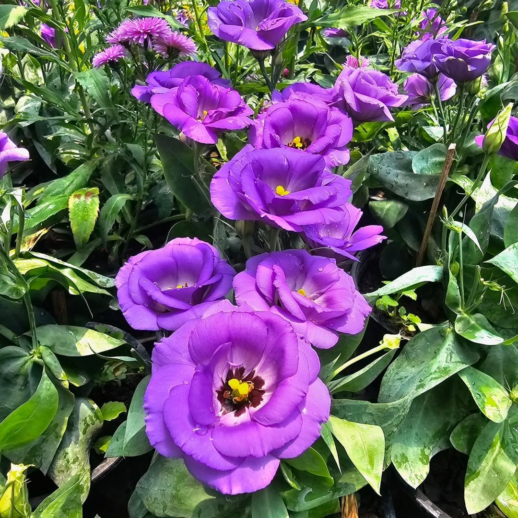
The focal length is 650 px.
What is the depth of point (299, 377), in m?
0.297
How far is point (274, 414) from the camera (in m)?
0.292
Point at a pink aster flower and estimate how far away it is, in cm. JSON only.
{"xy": [143, 30], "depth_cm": 45.1}
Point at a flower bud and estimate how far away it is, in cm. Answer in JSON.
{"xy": [497, 131], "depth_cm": 40.0}
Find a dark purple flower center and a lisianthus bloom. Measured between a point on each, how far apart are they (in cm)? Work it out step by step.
Dark purple flower center: at (240, 391), depth ≈ 31.1 cm
Lisianthus bloom: at (234, 397), depth ≈ 31.5 cm
Gap across the image ≈ 0.5 cm
Depth gap = 31.5 - 31.1 = 0.4 cm
Total distance = sqrt(gap across the image^2 + depth gap^2) = sqrt(0.5^2 + 0.4^2) = 0.6 cm
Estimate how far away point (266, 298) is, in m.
0.325
